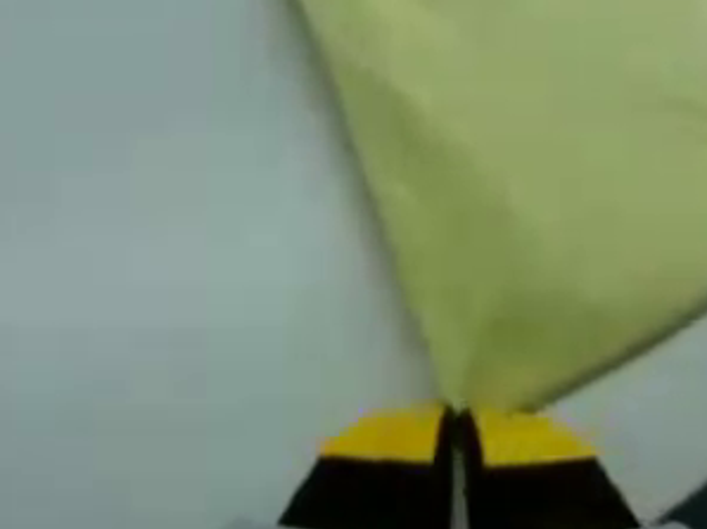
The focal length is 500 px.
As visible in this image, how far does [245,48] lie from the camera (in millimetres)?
165

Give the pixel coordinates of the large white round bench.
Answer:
(10, 186)

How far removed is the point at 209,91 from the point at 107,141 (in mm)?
39

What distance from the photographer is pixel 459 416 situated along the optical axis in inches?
4.84

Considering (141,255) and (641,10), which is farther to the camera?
(641,10)

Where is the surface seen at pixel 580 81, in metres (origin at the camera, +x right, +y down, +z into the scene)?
(0.084, -0.068, 0.168)

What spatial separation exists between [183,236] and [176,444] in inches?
2.29

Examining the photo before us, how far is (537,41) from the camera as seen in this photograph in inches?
6.79

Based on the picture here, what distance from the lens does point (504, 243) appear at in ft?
0.460

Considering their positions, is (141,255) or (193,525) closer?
(193,525)

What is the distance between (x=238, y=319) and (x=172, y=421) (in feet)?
0.112

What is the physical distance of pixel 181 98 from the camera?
0.157m

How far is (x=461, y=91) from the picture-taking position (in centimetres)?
15.8

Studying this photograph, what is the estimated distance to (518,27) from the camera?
17.4 centimetres

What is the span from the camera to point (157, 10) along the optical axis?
6.67 inches

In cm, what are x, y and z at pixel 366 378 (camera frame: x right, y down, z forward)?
(0.3, 3.0, 13.2)

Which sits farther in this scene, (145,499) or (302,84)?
(302,84)

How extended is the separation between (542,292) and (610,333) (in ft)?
0.083
